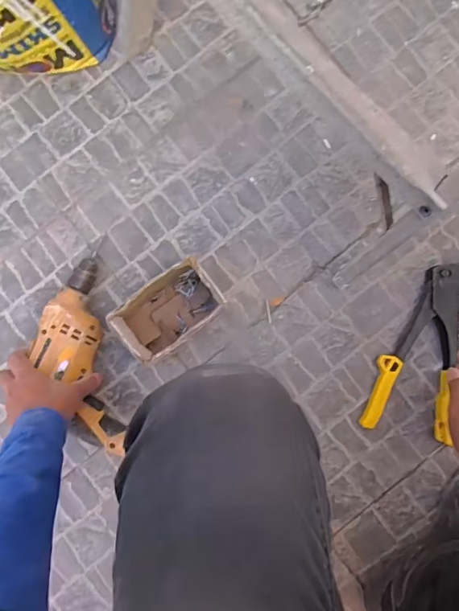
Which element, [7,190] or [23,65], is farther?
[7,190]

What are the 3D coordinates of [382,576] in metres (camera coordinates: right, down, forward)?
(0.204, 0.364, 0.614)

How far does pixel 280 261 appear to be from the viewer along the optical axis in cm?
66.3

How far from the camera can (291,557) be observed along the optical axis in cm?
31.4

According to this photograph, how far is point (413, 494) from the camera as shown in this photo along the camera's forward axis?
0.64 meters

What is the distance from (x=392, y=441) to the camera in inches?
25.67

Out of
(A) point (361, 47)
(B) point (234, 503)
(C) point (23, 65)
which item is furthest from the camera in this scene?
(A) point (361, 47)

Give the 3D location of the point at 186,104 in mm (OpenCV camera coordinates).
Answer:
(-63, -294, 669)

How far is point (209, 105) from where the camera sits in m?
0.67

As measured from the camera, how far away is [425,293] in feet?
2.09

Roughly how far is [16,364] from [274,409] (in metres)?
0.39

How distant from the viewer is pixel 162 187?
0.67 m

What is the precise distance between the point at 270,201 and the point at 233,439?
421 mm

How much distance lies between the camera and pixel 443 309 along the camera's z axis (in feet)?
2.07

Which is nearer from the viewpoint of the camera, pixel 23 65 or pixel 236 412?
pixel 236 412

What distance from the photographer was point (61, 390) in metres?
0.56

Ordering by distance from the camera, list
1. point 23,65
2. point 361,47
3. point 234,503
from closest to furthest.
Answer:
point 234,503 < point 23,65 < point 361,47

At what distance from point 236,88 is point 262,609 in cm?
62.6

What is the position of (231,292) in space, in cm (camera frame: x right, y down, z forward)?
(0.3, -1.9, 65.6)

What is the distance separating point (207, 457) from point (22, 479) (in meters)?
0.21

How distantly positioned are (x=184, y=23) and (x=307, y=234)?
0.36 metres

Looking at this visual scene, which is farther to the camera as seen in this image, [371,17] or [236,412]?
[371,17]

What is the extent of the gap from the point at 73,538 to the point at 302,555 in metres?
0.46
